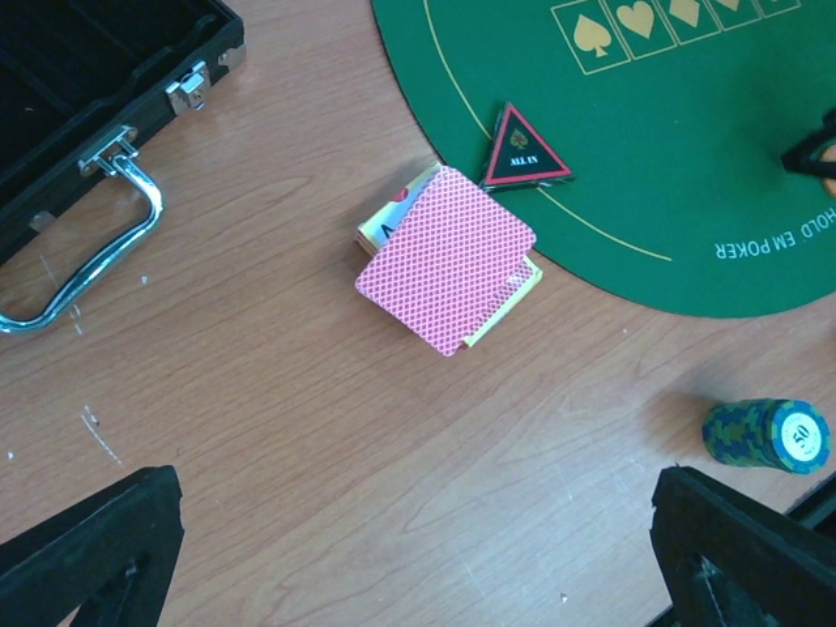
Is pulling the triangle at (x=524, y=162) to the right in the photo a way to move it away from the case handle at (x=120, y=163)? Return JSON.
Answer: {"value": "yes"}
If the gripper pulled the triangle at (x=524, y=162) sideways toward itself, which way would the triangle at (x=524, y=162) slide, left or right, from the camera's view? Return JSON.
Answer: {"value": "left"}
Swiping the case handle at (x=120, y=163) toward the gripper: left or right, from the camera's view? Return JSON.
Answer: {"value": "right"}
